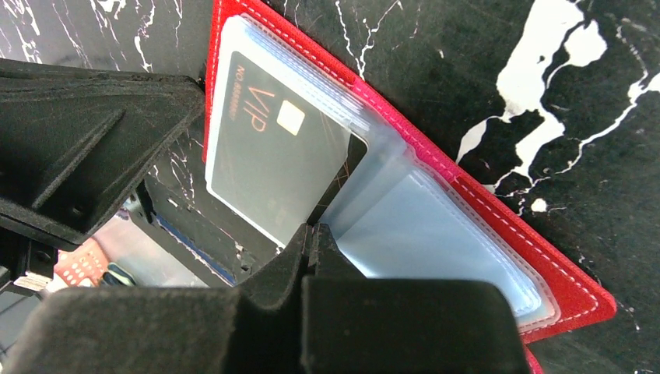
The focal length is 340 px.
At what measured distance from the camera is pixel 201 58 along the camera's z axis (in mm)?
148

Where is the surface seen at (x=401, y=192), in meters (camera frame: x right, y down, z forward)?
(0.023, 0.000, 0.108)

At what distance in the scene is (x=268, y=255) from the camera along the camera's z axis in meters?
0.22

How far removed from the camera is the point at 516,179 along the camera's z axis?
0.10m

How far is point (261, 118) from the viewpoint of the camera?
120mm

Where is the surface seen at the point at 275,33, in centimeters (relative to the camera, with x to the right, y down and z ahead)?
(-1.8, -5.2, 11.2)

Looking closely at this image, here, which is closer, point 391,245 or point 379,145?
point 379,145

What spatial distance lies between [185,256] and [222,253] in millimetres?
87

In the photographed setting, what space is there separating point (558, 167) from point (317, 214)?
0.08 metres

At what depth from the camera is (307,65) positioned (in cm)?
10.8

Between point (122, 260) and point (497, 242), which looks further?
point (122, 260)

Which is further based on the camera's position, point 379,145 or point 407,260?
point 407,260

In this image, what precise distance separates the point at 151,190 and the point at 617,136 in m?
0.31

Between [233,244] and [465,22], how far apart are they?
0.21 meters

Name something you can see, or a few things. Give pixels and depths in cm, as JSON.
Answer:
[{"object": "card", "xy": [265, 171], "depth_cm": 13.9}]

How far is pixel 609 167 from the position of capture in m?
0.08

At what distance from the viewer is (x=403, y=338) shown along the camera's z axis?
0.098 ft

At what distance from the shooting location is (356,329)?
30 mm
